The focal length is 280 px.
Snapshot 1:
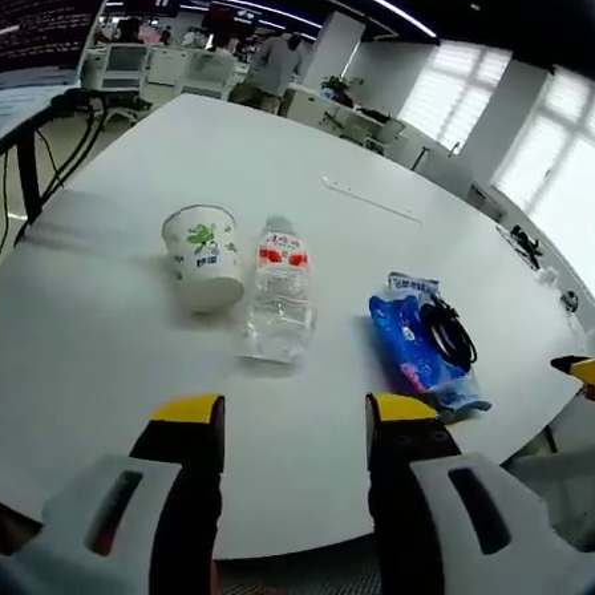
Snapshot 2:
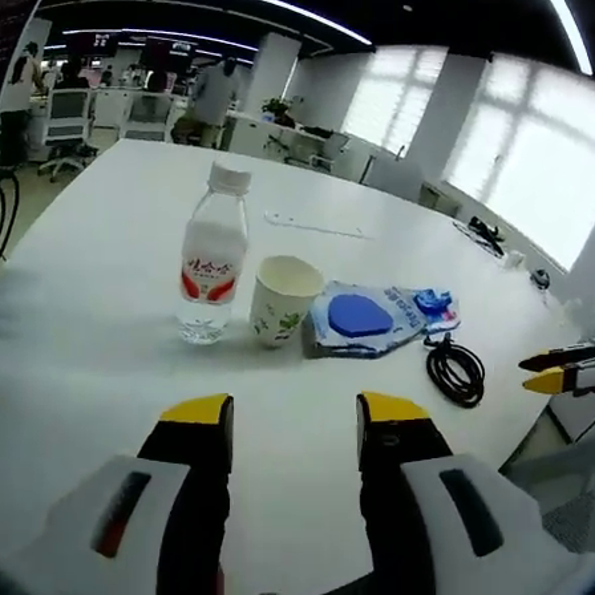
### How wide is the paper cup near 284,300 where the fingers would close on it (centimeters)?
5.7 cm

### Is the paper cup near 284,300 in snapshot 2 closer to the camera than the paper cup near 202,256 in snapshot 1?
no

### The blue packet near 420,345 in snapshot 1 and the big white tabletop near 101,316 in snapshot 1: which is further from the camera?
the blue packet

